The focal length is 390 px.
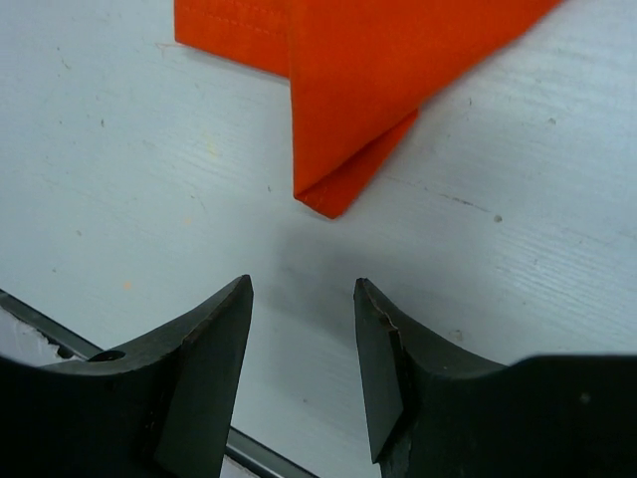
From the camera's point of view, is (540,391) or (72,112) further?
(72,112)

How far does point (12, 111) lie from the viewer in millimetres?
210

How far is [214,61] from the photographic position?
15.8cm

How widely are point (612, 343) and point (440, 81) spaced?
0.350 feet

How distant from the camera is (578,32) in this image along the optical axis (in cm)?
11.4

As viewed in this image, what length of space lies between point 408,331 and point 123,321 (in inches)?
7.34

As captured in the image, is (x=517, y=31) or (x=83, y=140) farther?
(x=83, y=140)

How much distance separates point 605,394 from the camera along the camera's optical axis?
0.031 metres

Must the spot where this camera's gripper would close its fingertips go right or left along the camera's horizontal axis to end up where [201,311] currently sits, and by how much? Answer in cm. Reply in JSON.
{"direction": "left", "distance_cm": 2.6}

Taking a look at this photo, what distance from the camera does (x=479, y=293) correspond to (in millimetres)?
145

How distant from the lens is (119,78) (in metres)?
0.178

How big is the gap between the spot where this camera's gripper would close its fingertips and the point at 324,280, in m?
0.019

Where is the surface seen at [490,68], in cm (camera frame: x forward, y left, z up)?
(12.4, -5.5, 5.7)

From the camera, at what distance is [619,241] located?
124mm

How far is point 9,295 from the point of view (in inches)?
10.29

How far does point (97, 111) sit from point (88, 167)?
0.030 meters

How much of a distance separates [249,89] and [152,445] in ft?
0.435

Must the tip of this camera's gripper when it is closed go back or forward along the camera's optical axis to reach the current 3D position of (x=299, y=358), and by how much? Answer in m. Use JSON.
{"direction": "forward", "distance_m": 0.034}

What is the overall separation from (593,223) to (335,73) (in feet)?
0.317

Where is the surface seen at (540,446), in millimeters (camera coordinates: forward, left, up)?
(33, -19, -17)

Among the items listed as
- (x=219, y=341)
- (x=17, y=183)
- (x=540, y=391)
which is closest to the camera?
(x=540, y=391)

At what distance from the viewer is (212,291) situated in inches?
7.53

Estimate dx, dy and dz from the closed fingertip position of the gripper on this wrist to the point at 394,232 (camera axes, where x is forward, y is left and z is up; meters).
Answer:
(0.001, -0.035, 0.021)

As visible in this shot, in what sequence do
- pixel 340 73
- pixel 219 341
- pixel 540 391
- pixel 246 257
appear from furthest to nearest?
pixel 246 257
pixel 340 73
pixel 219 341
pixel 540 391

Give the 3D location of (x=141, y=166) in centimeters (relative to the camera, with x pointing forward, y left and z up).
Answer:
(18.7, 8.5, 3.8)

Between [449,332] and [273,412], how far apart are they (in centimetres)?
10.1

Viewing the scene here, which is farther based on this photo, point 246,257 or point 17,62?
point 17,62
